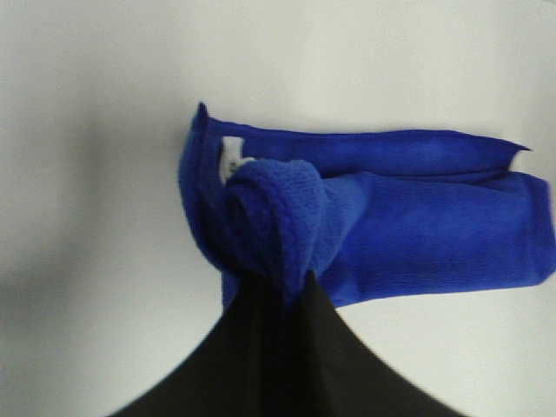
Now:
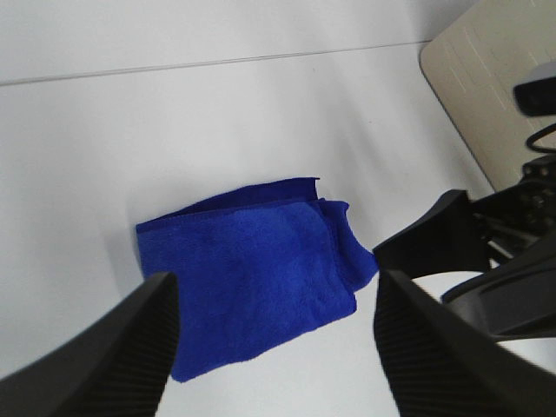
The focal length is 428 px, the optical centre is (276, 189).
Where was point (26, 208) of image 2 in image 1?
[222, 72]
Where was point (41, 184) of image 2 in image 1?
[241, 51]
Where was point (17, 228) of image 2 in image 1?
[209, 92]
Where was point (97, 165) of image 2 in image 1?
[299, 50]
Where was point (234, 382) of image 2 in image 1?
[368, 334]
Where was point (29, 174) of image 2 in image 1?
[233, 35]
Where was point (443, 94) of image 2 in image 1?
out of view
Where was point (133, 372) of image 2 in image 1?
on the gripper
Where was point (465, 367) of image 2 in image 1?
on the gripper
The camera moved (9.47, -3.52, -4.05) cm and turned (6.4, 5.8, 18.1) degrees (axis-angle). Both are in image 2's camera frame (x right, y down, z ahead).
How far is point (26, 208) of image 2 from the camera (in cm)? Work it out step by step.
Same point in image 1: (222, 72)
Lens distortion: small
With the camera's turn undone = (222, 72) rotated by (-6.4, -5.8, -18.1) degrees = (153, 149)
Shift in x = 153 - 26 = 127 px
Pixels from centre = 153 - 276 = -123 px
Depth = (focal length * move right - pixels from centre * move ahead) / shift = (428 * 9.47 - (-123) * (-4.05)) / 127 = (4053.16 - 498.15) / 127 = 3555.01 / 127 = 28.0 cm
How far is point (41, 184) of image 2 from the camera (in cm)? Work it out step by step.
Same point in image 1: (241, 51)
Lens distortion: small
With the camera's turn undone = (241, 51) rotated by (-6.4, -5.8, -18.1) degrees = (165, 124)
Shift in x = 165 - 41 = 124 px
Pixels from centre = 165 - 276 = -111 px
Depth = (focal length * move right - pixels from centre * move ahead) / shift = (428 * 9.47 - (-111) * (-4.05)) / 124 = (4053.16 - 449.55) / 124 = 3603.61 / 124 = 29.1 cm
